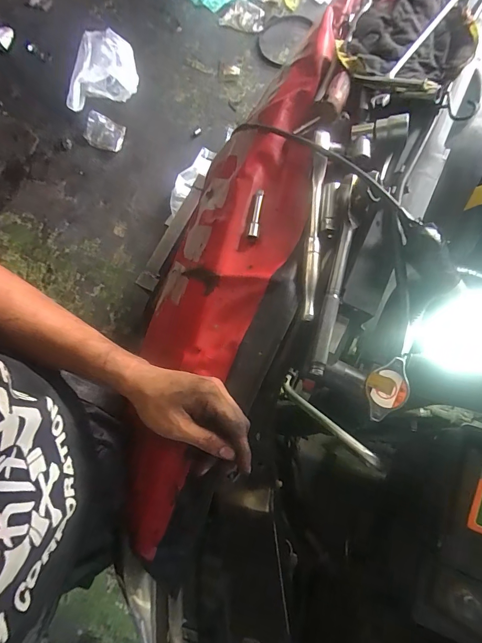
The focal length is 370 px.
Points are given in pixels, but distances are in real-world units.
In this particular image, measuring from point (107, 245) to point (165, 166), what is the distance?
1.369 feet

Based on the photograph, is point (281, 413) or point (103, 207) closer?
point (281, 413)

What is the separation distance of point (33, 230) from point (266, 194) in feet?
4.61

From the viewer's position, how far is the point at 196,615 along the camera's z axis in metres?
0.38

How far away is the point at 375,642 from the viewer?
41.9cm

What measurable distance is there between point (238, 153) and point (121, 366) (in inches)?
15.28

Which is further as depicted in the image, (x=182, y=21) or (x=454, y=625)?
(x=182, y=21)

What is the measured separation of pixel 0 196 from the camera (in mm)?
1627

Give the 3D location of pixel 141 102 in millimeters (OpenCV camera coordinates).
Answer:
(-427, -950, 1690)

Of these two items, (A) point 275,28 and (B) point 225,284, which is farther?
(A) point 275,28

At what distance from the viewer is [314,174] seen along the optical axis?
43.7 cm

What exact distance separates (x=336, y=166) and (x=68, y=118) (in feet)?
5.19

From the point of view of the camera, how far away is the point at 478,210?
0.61 meters

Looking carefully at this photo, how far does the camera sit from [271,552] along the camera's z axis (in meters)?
0.40

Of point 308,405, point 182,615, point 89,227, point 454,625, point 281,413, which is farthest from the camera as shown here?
point 89,227

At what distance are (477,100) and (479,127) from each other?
0.106ft

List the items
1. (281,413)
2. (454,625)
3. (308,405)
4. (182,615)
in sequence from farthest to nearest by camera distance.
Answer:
(281,413)
(308,405)
(182,615)
(454,625)

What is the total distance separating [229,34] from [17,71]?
919mm

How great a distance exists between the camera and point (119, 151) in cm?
162.7

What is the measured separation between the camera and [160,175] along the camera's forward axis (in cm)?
162.0

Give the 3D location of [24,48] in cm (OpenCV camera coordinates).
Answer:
(-90.5, -114.2, 167.3)

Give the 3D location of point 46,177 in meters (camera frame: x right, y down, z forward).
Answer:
(-0.818, -0.603, 1.648)

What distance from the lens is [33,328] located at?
403 mm
